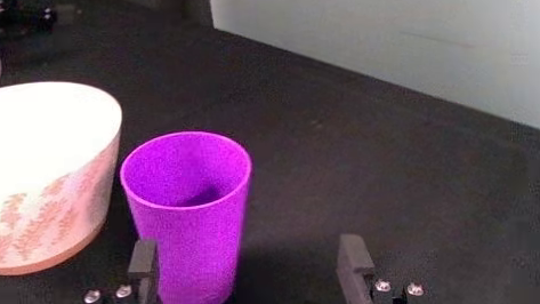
Longest visible extent of the cup at x=186, y=177? [centimeters] Use a full sentence.
Based on the photo, the length of the cup at x=186, y=177 is estimated at 9 centimeters.
The cup at x=186, y=177: how wide? [centimeters] Use a full sentence.
Side to side, the width of the cup at x=186, y=177 is about 5 centimeters.
